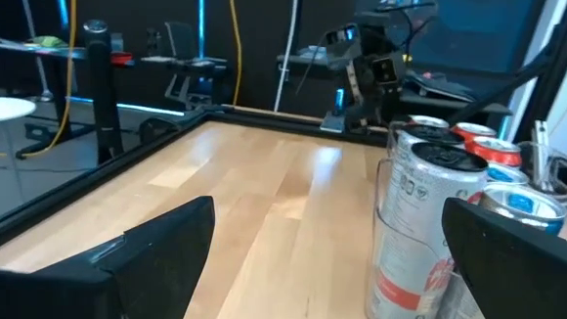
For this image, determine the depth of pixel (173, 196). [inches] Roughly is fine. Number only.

18

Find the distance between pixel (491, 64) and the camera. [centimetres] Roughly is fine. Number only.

293

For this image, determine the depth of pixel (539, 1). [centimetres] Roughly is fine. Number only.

266

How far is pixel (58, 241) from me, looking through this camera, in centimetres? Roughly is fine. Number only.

34

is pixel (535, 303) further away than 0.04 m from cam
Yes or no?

Yes.

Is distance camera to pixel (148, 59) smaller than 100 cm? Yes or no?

No.

